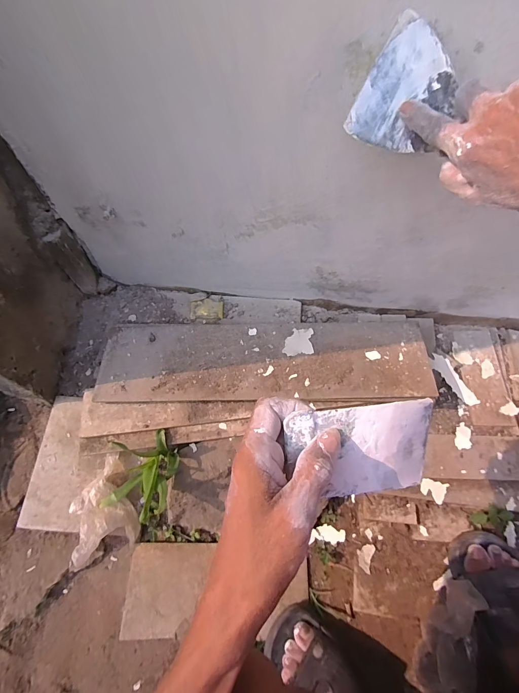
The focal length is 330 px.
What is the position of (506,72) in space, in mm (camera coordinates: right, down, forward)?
(243, -269, 320)

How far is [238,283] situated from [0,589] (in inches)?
26.62

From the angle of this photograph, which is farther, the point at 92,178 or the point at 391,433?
the point at 92,178

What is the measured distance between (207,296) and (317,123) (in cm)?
38.1

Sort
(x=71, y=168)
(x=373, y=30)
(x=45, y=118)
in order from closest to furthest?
(x=373, y=30), (x=45, y=118), (x=71, y=168)

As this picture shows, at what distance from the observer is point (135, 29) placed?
1.086 feet

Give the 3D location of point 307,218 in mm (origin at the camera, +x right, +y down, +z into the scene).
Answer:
(74, -197, 502)

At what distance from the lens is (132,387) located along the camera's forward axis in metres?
0.581

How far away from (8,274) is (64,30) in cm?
33.3

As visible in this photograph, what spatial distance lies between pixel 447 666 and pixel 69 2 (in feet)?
3.119

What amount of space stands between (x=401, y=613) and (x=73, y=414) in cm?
67.1

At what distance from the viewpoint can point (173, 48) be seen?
0.346m

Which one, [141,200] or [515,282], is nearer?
[141,200]

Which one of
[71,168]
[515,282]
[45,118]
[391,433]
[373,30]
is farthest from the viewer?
[515,282]

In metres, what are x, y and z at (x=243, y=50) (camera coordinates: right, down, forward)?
(-0.017, -0.311, 0.342)

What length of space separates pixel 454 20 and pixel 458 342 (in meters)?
0.532

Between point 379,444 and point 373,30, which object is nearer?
point 379,444

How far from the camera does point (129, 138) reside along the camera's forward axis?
434 millimetres

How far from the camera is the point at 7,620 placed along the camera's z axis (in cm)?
53.6

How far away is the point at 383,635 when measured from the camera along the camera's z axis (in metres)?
0.523

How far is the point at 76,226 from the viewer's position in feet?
1.849

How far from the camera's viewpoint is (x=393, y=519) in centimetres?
56.8

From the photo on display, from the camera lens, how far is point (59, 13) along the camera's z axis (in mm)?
320
